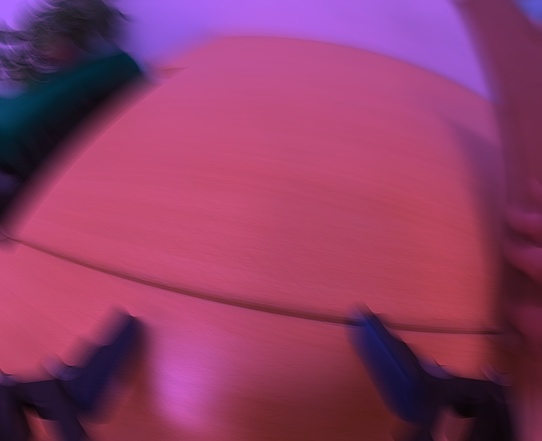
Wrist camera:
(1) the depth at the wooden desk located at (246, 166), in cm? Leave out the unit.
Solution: 18.3
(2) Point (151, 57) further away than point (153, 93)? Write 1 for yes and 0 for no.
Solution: 1
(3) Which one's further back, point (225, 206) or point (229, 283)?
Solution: point (225, 206)
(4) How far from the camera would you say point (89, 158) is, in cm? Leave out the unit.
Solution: 19.0
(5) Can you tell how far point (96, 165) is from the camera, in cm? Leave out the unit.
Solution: 18.3
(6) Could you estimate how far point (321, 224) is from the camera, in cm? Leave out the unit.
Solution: 15.2
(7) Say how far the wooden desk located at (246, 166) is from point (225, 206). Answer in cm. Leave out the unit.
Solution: 4.1
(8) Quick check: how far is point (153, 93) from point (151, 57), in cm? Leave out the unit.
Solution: 65.9
